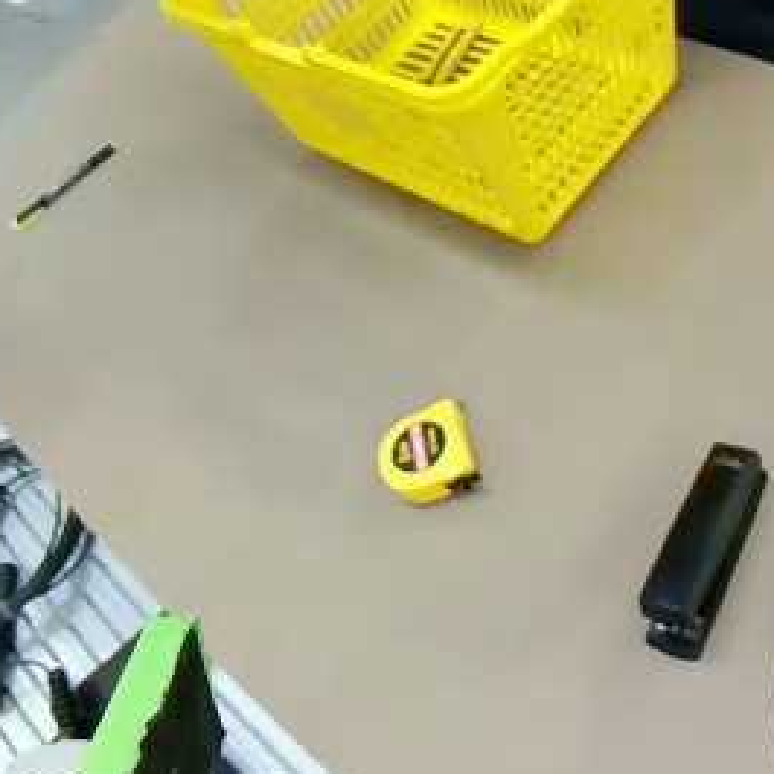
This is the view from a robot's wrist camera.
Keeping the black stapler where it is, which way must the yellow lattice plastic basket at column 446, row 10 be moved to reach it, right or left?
right

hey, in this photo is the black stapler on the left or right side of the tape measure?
right

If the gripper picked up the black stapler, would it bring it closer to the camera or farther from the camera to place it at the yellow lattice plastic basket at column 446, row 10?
farther

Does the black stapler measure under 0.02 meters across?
no

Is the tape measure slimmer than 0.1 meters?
yes

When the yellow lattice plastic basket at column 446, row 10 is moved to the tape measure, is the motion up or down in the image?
down

